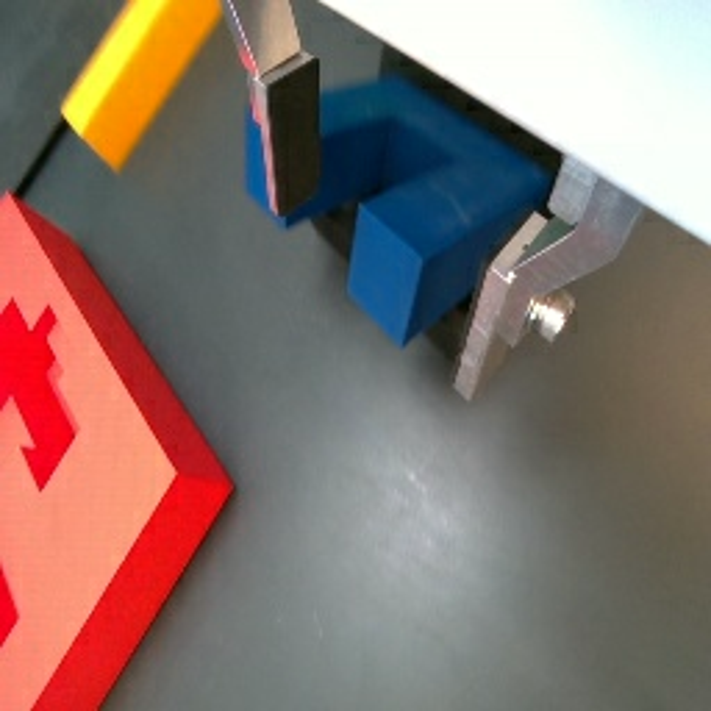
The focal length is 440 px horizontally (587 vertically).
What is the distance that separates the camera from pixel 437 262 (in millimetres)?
152

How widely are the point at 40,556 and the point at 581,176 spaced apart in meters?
0.268

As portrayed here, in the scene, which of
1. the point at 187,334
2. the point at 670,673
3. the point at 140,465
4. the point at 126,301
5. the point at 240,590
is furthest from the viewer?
the point at 126,301

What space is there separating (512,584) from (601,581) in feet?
0.119

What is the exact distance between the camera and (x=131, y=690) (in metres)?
0.247

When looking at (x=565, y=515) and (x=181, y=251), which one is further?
(x=181, y=251)

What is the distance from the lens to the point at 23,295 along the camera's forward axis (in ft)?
0.899

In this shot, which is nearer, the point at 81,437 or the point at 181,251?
the point at 81,437

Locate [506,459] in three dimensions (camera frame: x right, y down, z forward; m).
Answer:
(0.077, 0.037, 0.209)

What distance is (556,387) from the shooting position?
0.686ft

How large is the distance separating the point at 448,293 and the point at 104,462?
0.183 m

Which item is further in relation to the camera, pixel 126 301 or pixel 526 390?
pixel 126 301

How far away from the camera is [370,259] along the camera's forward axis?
16.1 centimetres

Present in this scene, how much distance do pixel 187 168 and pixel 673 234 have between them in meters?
0.311

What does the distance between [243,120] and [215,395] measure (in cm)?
15.8

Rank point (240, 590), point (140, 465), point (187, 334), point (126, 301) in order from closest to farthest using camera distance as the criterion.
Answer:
point (140, 465) < point (240, 590) < point (187, 334) < point (126, 301)

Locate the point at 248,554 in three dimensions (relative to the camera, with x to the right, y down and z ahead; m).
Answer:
(-0.055, 0.082, 0.242)

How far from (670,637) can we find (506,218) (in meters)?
0.144

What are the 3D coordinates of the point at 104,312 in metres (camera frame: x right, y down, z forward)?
(-0.160, -0.023, 0.285)

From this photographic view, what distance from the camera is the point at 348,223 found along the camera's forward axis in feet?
0.699

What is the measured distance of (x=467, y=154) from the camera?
0.198 metres

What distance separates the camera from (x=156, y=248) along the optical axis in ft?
1.054

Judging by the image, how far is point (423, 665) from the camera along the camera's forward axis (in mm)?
201
